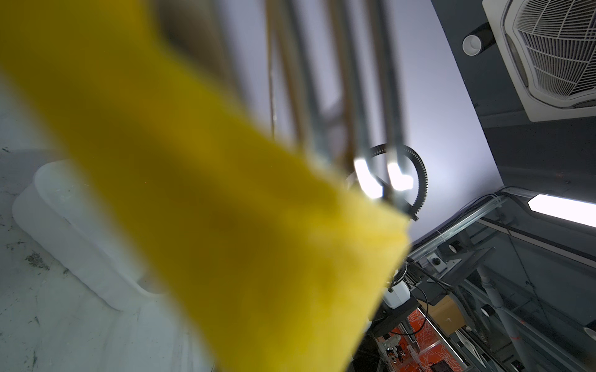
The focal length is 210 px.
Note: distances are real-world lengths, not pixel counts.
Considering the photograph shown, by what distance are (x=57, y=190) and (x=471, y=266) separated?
933 mm

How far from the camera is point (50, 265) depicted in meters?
0.281

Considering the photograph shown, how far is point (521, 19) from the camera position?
1.335 meters

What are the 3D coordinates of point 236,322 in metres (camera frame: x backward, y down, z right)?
(-0.074, 0.046, -0.020)

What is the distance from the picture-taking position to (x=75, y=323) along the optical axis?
10.67 inches

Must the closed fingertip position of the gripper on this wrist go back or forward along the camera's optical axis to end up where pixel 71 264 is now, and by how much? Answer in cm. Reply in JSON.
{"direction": "forward", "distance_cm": 19.6}

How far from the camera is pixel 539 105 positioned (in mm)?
1492

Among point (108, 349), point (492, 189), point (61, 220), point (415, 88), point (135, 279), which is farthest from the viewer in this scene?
point (492, 189)

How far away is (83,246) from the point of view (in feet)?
0.908

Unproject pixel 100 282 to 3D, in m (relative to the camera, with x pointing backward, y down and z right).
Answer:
(-0.299, 0.133, -0.275)

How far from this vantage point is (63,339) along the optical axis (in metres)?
0.254

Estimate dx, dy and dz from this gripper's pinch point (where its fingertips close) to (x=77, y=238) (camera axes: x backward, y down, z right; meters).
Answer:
(-0.178, 0.016, -0.278)

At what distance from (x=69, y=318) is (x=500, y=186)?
3.681 feet

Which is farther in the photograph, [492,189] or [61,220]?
[492,189]

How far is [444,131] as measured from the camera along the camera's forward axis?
2.247 feet

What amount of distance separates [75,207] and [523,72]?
94.72 inches

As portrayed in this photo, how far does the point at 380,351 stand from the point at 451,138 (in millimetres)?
628

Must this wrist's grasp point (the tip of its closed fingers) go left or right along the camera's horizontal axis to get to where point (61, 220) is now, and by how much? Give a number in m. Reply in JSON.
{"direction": "left", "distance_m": 0.291}

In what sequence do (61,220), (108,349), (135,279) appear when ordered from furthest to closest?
(135,279), (108,349), (61,220)

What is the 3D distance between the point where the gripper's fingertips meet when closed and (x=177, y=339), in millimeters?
419

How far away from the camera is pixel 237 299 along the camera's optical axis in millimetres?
66

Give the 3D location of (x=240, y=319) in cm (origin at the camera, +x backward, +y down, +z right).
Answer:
(-7.5, 4.5, -1.8)

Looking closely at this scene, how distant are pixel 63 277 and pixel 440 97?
0.945 metres

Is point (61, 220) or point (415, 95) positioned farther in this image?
point (415, 95)

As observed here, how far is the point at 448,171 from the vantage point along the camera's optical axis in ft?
2.336

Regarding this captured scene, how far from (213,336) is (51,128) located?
75 mm
